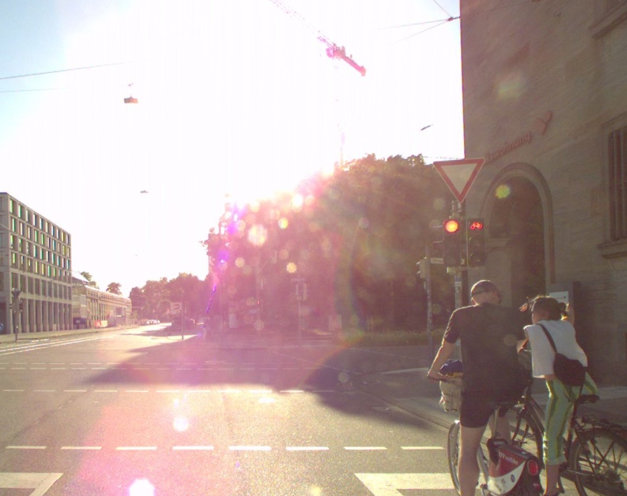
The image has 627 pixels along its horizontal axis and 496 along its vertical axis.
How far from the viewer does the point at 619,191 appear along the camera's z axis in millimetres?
10827

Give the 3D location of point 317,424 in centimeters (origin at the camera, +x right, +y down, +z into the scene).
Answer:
(1, 262, 756)

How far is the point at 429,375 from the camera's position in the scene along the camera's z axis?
4498 millimetres

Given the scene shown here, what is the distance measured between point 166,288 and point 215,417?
234 feet

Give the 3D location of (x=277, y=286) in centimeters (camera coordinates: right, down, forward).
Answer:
(-346, 330, 4441)

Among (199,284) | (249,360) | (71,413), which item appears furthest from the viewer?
(199,284)

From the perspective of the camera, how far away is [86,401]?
8.77 metres

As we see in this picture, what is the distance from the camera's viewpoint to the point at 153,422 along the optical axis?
7.20 m

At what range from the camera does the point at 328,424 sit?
7636mm

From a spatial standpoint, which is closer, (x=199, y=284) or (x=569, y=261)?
(x=569, y=261)

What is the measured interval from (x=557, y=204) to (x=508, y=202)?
102 inches

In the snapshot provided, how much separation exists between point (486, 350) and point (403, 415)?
504 centimetres

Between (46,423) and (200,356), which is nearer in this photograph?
(46,423)

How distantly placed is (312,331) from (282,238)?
8.98m

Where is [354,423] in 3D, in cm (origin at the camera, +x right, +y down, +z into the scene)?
(57, 262, 769)

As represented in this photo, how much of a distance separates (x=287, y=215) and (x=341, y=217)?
5.00 m

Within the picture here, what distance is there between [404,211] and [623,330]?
34.3 metres

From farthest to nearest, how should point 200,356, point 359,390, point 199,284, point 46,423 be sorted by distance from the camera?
point 199,284 > point 200,356 > point 359,390 > point 46,423

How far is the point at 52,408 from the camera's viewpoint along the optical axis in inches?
312

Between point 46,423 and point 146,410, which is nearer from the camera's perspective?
point 46,423

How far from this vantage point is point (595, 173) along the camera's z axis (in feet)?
37.2

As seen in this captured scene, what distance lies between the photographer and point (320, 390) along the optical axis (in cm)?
1132

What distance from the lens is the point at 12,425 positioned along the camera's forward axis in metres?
6.55
